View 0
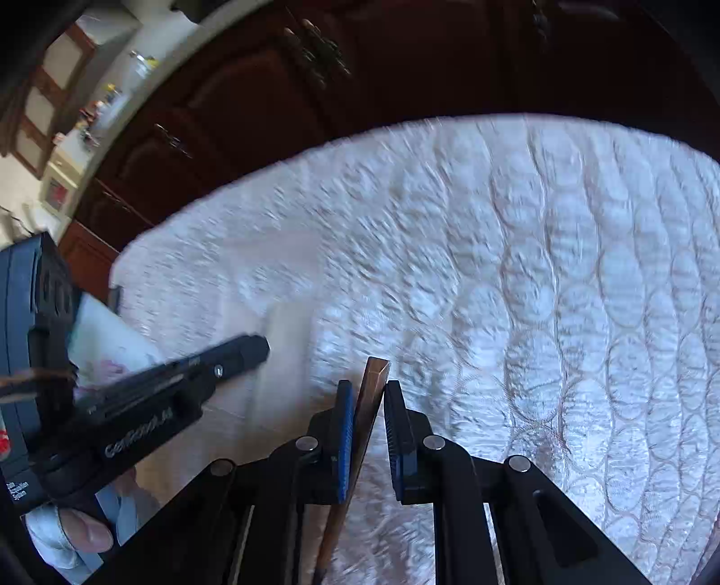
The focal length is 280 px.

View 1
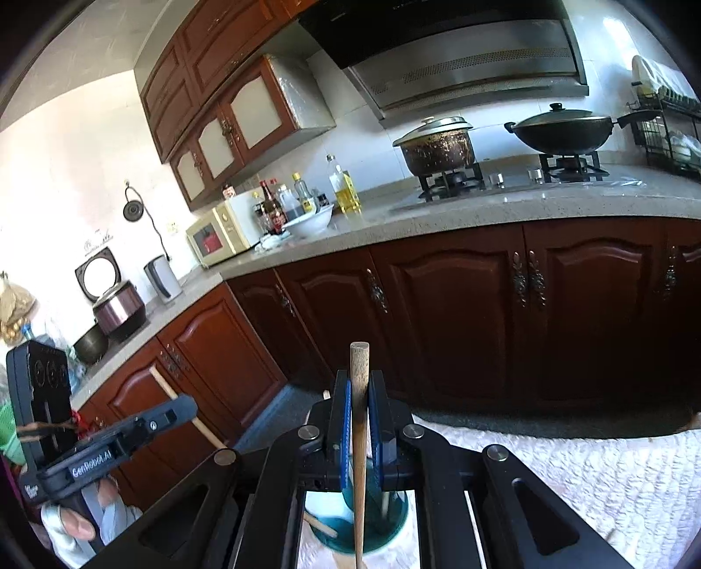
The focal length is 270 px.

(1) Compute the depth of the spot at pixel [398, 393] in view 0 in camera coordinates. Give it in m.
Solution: Approximately 0.110 meters.
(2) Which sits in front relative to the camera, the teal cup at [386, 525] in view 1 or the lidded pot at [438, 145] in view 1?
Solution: The teal cup sits closer.
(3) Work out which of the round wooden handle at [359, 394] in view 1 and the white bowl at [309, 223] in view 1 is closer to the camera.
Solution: The round wooden handle is closer to the camera.
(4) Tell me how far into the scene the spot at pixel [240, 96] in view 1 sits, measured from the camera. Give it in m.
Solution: About 0.841 meters from the camera.
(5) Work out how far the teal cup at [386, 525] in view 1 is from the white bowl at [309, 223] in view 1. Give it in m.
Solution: Around 0.810 meters, point to point.
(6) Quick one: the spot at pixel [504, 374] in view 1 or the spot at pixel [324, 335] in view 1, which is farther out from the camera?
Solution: The spot at pixel [324, 335] in view 1.
